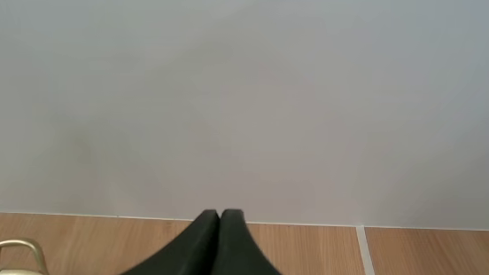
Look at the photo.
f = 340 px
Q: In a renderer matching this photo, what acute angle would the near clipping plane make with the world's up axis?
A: about 41°
